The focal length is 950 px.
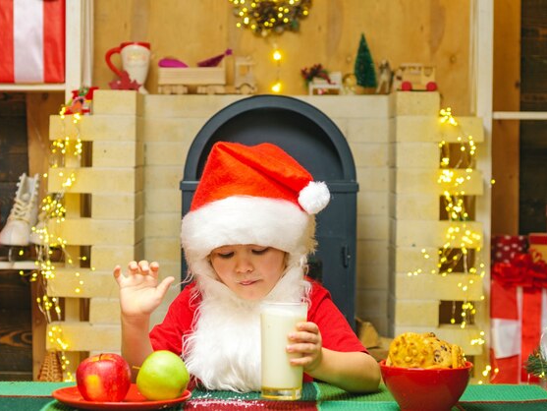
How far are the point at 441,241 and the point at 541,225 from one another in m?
0.70

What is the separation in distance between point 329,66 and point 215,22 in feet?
1.62

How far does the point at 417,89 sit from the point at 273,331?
7.06 feet

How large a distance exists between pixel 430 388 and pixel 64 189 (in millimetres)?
2263

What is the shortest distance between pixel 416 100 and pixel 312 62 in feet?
1.84

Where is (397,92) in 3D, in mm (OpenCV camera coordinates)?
(448, -407, 3420)

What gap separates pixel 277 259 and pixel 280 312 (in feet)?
1.51

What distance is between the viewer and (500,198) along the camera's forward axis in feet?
12.8

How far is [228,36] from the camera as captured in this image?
380 cm

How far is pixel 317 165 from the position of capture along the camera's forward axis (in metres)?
3.44

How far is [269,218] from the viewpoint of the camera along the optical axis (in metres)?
1.87

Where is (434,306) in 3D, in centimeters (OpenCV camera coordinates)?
(58, 37, 343)

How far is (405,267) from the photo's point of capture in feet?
11.3

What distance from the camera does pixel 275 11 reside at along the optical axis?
148 inches

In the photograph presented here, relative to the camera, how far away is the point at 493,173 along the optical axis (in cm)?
389

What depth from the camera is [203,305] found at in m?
1.96

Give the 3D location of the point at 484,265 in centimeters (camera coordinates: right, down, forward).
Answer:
(78, 22, 348)

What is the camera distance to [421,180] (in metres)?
3.44
